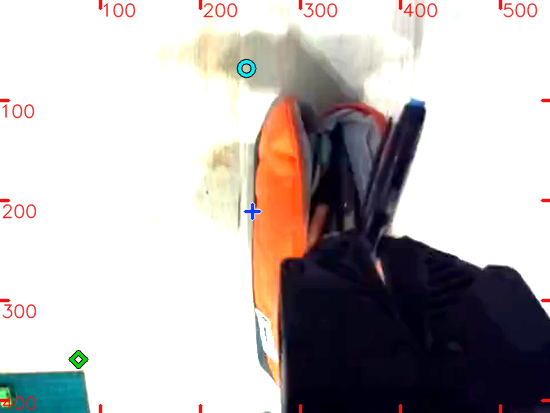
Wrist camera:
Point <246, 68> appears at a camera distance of 0.32 m.
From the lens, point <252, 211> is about 0.34 m away.
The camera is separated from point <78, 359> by 0.37 m.
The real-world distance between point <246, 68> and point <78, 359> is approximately 0.29 m.
